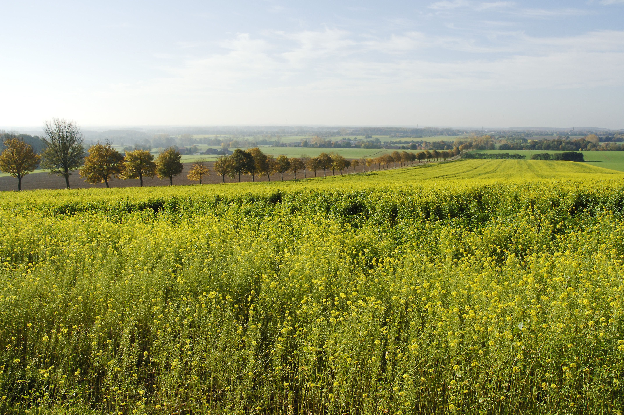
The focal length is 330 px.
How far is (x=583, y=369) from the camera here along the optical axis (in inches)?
130

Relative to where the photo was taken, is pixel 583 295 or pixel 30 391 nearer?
pixel 30 391

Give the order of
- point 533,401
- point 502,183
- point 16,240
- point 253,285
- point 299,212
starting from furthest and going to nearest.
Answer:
point 502,183 → point 299,212 → point 16,240 → point 253,285 → point 533,401

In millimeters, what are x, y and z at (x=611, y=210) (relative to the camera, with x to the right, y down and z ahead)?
(10008, 104, 10844)

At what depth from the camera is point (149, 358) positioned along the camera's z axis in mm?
4766

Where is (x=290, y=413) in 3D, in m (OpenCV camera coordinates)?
(-0.24, 2.31, 3.66)

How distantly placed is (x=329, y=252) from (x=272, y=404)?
4269 millimetres

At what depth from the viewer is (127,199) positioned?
16.2 meters

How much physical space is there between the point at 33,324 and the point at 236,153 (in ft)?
185

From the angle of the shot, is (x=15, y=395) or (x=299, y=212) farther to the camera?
(x=299, y=212)

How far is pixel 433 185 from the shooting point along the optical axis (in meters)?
15.7

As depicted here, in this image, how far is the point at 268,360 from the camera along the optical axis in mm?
4496

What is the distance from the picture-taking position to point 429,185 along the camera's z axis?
1563 cm

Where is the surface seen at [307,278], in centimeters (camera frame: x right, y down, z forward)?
(-9, 134, 617)

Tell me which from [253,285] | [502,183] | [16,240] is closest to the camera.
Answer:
[253,285]

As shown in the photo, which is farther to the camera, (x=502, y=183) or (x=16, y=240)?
(x=502, y=183)

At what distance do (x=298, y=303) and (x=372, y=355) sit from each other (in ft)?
5.22

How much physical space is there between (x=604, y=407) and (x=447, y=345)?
153 cm

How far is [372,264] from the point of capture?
300 inches

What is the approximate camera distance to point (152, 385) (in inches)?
171

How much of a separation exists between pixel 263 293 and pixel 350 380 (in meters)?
2.29

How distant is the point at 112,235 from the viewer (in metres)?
9.96

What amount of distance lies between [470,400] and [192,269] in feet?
15.9
